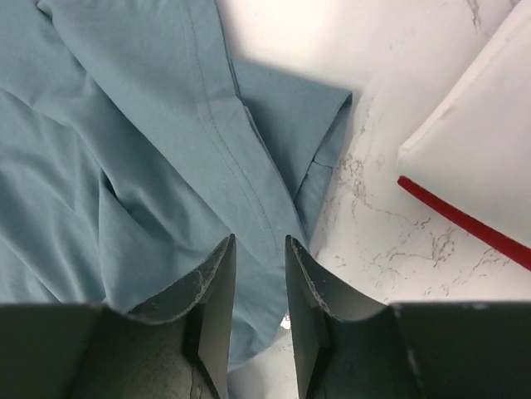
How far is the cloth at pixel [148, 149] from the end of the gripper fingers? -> approximately 11.0 centimetres
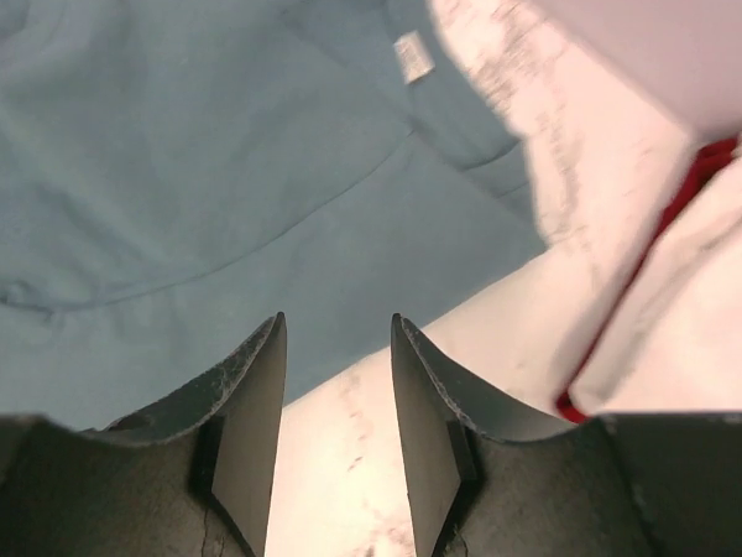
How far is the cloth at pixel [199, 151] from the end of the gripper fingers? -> approximately 15.7 centimetres
